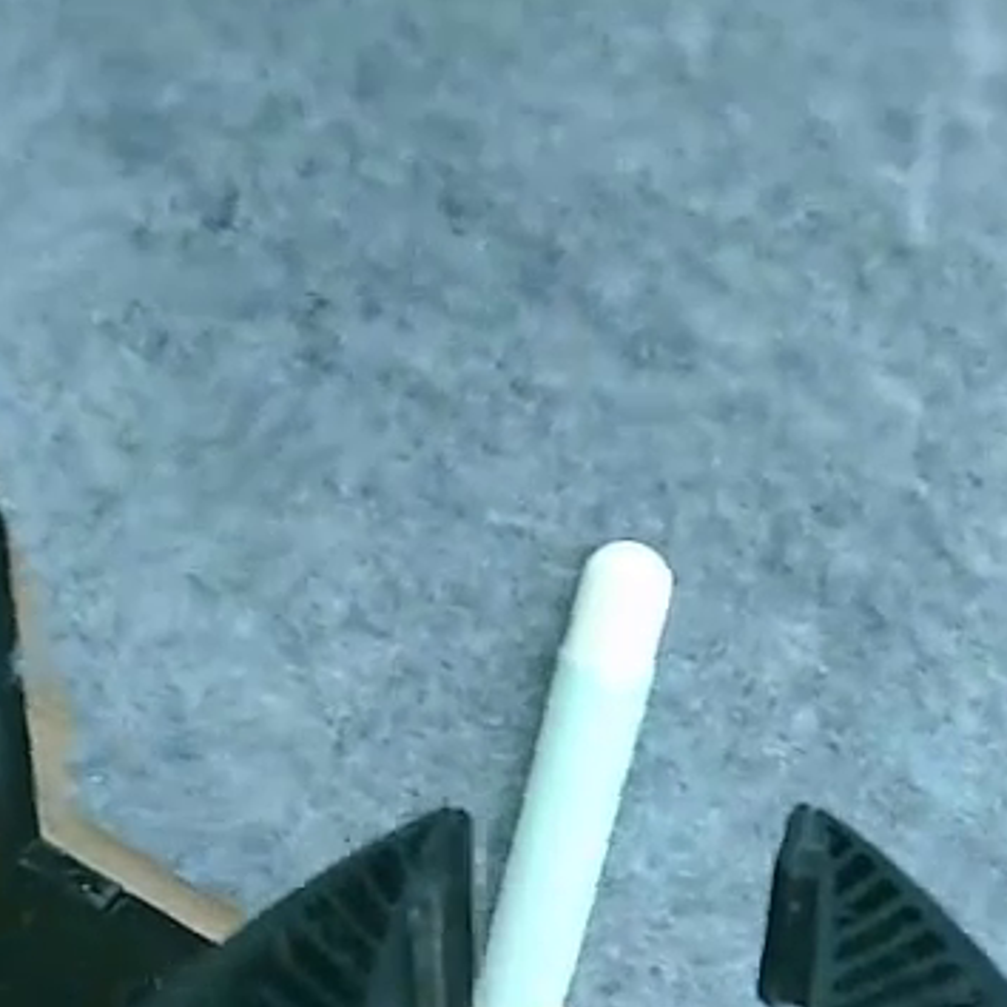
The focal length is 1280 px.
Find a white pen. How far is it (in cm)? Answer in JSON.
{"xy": [573, 758], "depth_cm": 16.2}
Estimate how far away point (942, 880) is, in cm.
16.9
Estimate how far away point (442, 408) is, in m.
0.16
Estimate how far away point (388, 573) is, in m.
0.17
